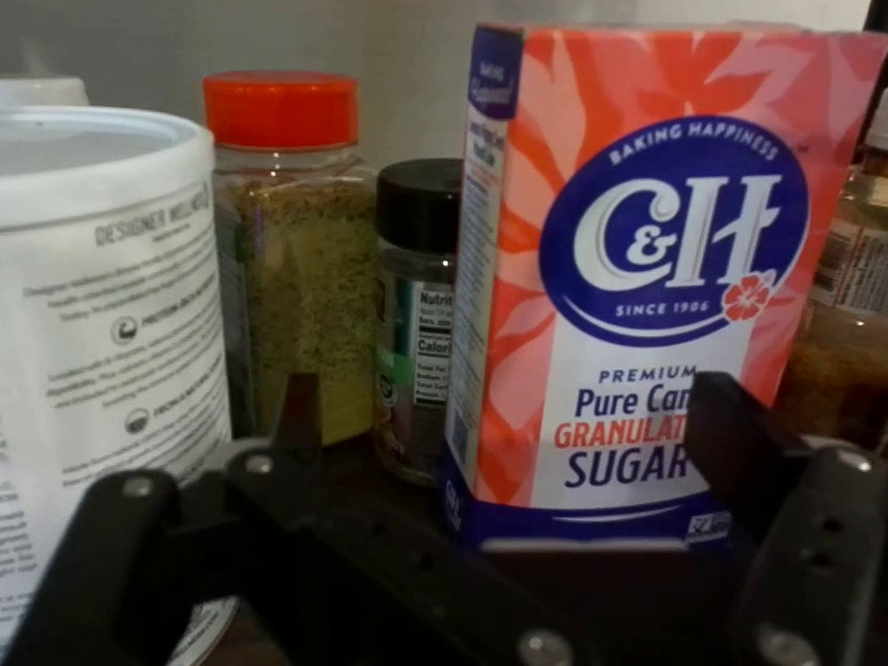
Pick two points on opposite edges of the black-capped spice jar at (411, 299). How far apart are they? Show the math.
Real size ~ 12.0 cm
Endpoints: (400, 477), (421, 160)
Size in pixels = sqrt((421 - 400)**2 + (477 - 160)**2) = 318 px
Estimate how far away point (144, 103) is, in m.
0.40
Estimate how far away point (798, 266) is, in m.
0.19
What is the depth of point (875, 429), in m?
0.28
